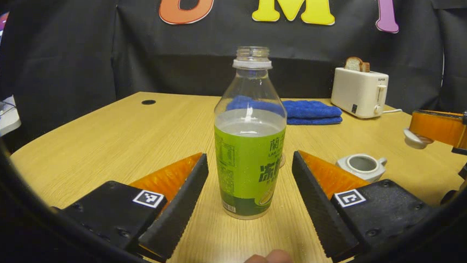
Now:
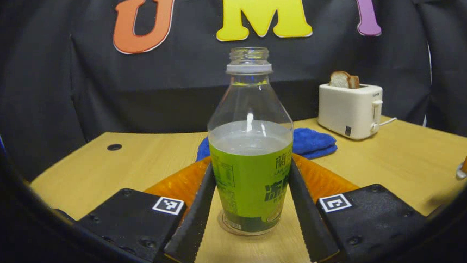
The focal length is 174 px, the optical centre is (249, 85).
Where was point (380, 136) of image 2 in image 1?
[383, 120]
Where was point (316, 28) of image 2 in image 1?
[339, 19]
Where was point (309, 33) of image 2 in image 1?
[332, 22]
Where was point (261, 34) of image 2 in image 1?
[290, 18]
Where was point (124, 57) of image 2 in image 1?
[168, 27]
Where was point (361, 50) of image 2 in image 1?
[377, 43]
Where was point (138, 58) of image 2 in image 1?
[182, 28]
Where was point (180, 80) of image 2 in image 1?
[217, 49]
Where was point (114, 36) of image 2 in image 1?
[160, 8]
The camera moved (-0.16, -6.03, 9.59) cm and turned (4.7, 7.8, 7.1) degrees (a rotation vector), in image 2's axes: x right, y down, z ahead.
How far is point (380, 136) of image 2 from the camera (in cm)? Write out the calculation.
In image 1: (383, 120)
Lens distortion: too large to triangulate
Depth ≈ 38.3 cm
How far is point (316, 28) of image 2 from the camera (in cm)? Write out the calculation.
In image 1: (339, 19)
Lens distortion: too large to triangulate
Depth ≈ 57.3 cm
